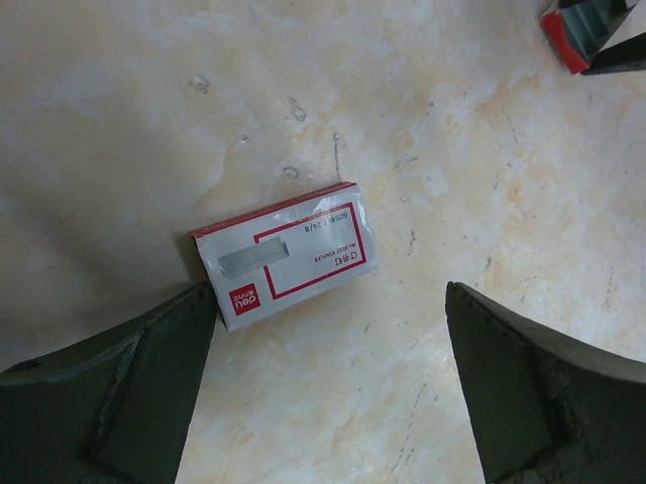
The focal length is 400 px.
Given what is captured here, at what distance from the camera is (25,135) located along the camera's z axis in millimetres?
124

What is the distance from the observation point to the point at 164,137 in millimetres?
140

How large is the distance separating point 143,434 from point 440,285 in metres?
0.151

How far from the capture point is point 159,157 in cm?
14.1

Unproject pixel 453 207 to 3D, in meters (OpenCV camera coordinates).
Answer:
(0.064, -0.018, 0.200)

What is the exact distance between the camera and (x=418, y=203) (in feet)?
0.624

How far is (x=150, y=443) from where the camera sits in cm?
9.7

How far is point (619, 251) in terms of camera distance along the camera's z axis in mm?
265

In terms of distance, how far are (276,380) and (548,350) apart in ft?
0.384

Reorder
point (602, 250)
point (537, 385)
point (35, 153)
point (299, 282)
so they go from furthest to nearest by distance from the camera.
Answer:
point (602, 250), point (299, 282), point (35, 153), point (537, 385)

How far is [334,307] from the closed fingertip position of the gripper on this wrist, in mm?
30

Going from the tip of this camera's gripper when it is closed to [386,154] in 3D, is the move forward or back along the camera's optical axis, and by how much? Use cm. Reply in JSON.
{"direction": "forward", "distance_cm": 3.0}

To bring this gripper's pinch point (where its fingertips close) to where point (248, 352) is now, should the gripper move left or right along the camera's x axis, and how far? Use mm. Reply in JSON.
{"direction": "left", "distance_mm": 34}

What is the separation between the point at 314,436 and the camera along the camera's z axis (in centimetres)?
18.1

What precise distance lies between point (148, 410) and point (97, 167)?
0.084 m

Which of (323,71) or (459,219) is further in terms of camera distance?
(459,219)

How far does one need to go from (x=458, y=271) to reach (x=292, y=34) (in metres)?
0.138

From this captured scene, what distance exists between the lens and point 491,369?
10.6 centimetres

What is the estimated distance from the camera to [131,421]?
8.8 centimetres

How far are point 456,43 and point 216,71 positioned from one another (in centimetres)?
11.7

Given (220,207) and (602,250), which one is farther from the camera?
(602,250)

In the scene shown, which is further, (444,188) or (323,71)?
(444,188)

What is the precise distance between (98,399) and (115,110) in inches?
3.89

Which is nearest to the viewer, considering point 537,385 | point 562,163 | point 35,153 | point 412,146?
point 537,385

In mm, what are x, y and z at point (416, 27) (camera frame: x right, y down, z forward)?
(40, -98, 178)

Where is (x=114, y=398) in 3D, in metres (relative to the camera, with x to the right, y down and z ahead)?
(-0.044, 0.033, 0.081)

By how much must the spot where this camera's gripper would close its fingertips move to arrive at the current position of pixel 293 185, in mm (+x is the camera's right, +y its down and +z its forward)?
(-15, -43, 13)
